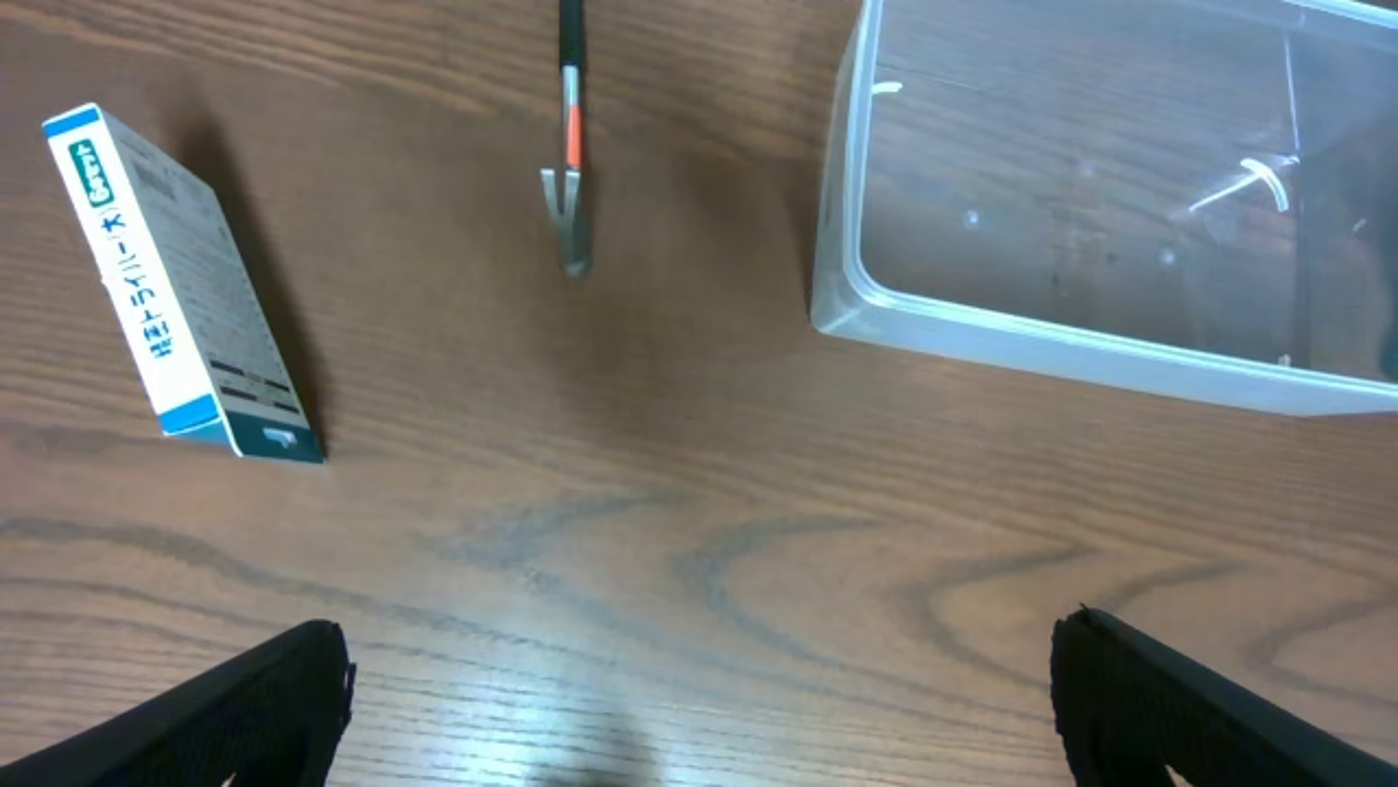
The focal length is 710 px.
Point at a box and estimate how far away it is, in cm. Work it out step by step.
Location: (215, 379)
Edges: (105, 113), (248, 456)
Apparent span = √((248 − 105)² + (456 − 113)²) = 372 px
Actual span ≈ 14.7 cm
Depth = focal length × actual span ÷ apparent span = 710 × 14.7 ÷ 372 = 28.1 cm
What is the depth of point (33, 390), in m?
0.313
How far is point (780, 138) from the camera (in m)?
0.383
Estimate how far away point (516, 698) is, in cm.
31.9
